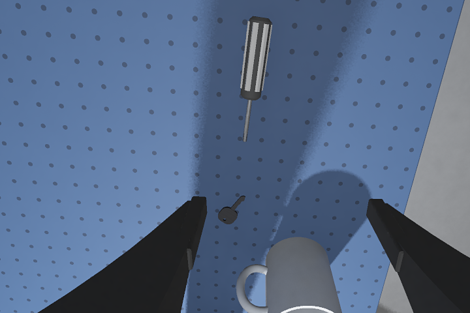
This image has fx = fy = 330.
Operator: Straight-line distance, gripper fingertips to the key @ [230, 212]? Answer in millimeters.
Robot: About 296 millimeters
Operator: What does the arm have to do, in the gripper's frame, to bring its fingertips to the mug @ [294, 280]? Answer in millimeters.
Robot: Right 27 millimeters, down 203 millimeters and forward 170 millimeters
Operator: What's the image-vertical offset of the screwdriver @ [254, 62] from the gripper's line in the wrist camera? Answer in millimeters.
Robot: Up 23 millimeters
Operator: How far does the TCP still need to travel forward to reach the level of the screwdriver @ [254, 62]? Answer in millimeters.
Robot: About 224 millimeters
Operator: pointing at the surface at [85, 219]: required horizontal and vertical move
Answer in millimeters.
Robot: Left 235 millimeters and down 177 millimeters
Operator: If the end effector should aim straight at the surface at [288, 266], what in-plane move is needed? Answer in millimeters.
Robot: Right 23 millimeters and down 205 millimeters
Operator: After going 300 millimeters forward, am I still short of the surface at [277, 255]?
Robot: No
